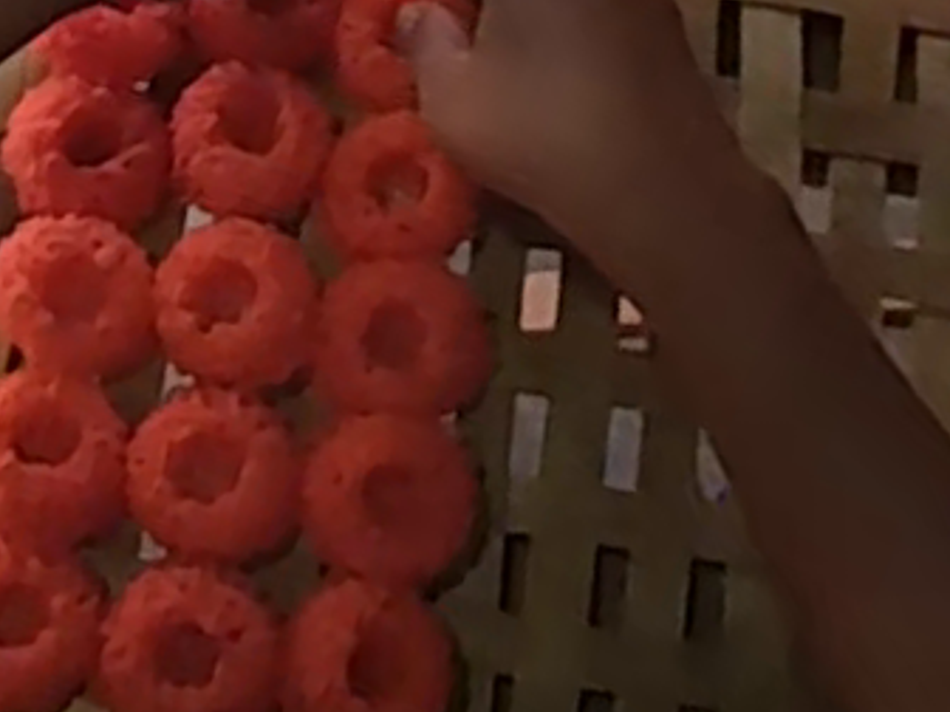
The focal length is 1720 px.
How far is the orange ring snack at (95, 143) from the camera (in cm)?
53.3
